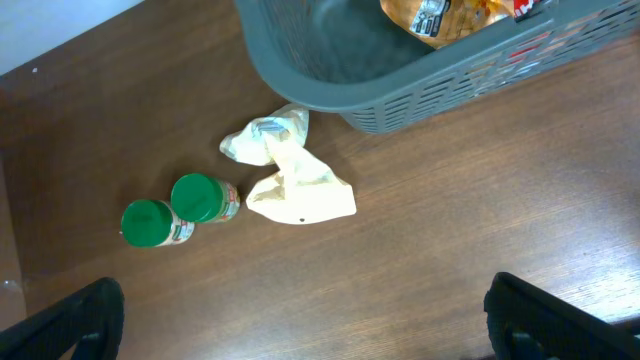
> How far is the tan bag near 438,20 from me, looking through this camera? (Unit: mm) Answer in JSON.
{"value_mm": 393}
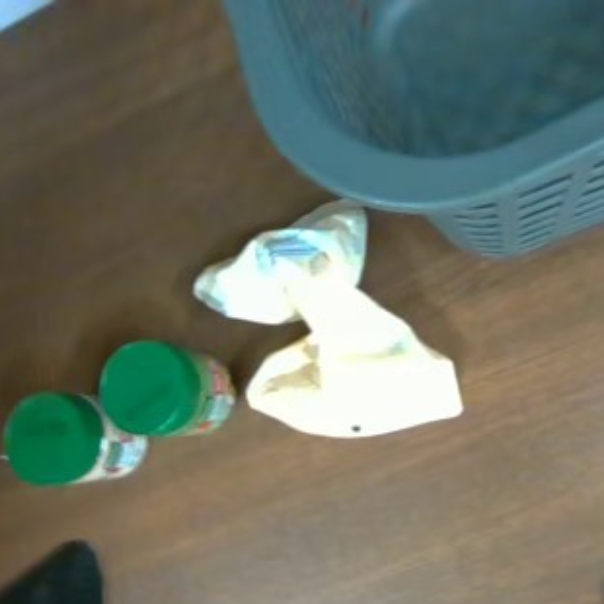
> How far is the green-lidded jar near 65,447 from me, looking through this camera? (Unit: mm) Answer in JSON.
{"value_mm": 446}
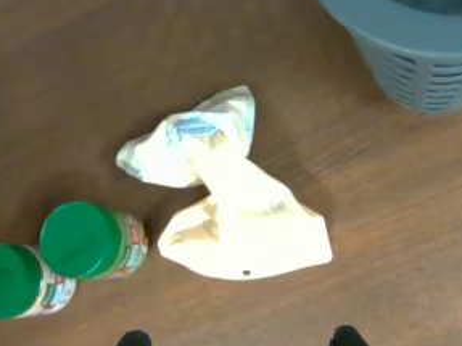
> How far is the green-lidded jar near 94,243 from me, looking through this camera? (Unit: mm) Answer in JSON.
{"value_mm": 441}
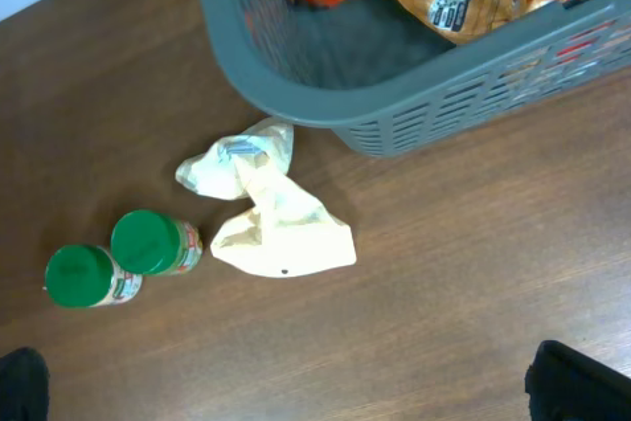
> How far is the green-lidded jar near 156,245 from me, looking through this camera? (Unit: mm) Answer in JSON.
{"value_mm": 431}
